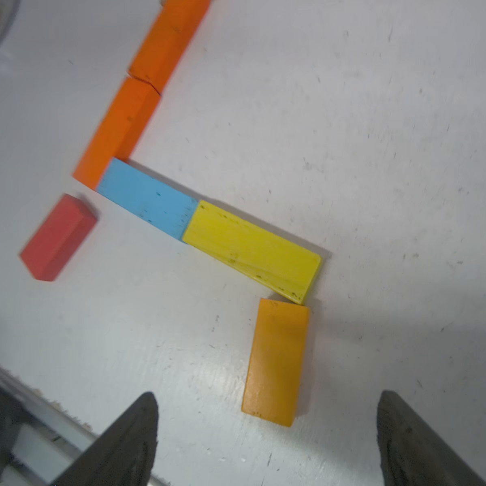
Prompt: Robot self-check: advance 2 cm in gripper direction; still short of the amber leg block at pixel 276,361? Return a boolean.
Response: True

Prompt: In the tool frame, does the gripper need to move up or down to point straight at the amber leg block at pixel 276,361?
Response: down

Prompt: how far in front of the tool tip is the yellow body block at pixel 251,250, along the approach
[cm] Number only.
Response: 8.6

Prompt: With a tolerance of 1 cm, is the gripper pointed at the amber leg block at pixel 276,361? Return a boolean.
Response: False

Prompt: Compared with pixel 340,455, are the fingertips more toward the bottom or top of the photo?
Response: Top

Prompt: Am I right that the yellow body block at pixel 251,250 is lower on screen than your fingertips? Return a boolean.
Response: False

